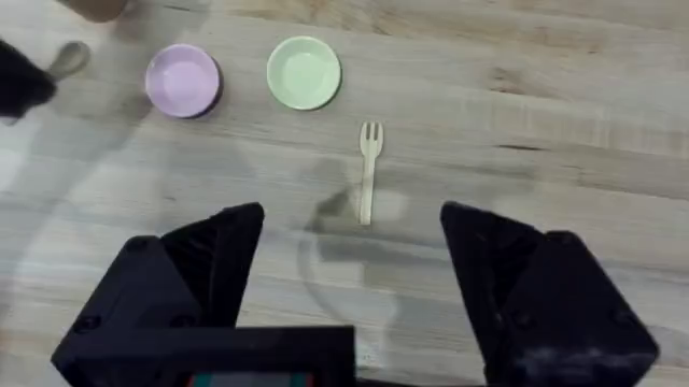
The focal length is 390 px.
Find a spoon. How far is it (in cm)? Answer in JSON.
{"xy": [70, 59], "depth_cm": 43.6}
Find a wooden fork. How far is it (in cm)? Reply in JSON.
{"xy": [369, 170], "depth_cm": 43.0}
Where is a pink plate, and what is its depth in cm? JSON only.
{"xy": [184, 80], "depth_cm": 43.0}
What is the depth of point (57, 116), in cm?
43.7
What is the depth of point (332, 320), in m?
0.435
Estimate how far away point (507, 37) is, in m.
0.431
